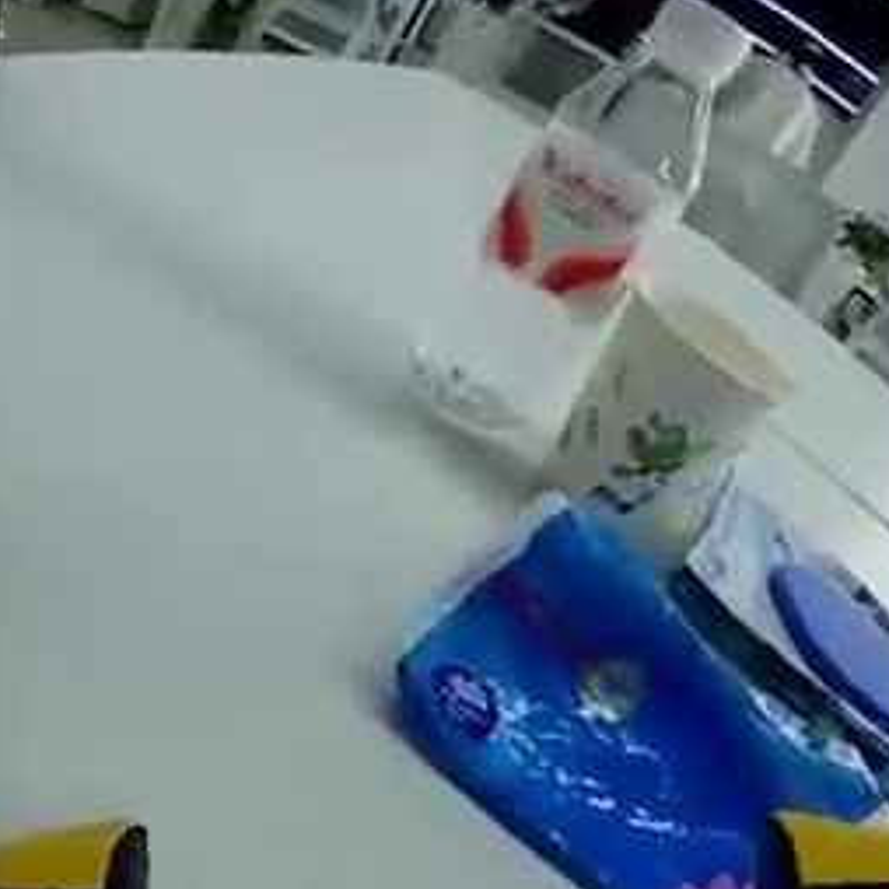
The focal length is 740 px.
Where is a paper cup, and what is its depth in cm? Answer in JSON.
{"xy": [677, 393], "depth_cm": 22.8}
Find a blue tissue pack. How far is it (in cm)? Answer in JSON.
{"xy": [565, 698], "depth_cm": 18.7}
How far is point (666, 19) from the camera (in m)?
0.20
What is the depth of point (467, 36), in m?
4.37
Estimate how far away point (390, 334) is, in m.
0.31
